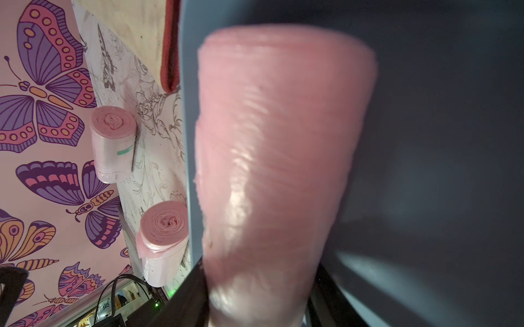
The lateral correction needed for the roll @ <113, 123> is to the left.
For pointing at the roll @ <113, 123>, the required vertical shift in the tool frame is up.
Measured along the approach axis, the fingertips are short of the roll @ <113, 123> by 15.5 centimetres.
